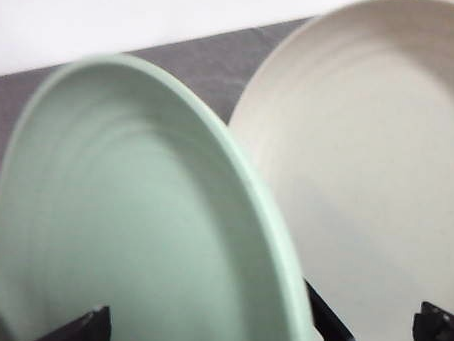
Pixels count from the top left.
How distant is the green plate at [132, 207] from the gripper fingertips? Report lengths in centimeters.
8.3 cm.
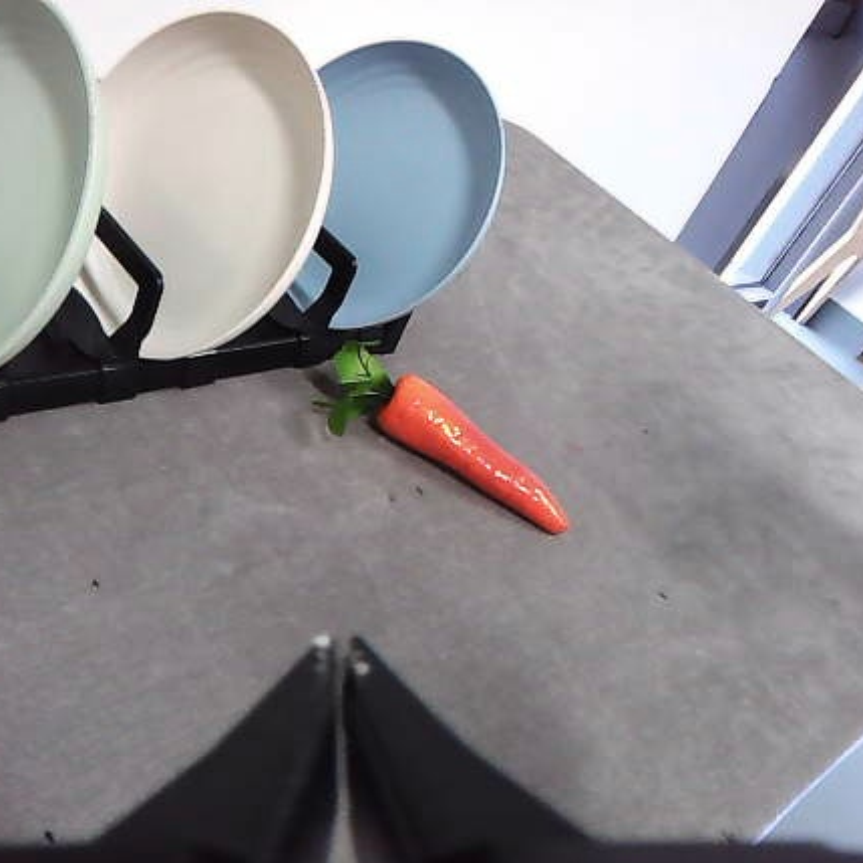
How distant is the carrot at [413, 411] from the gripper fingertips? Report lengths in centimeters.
44.4 cm.
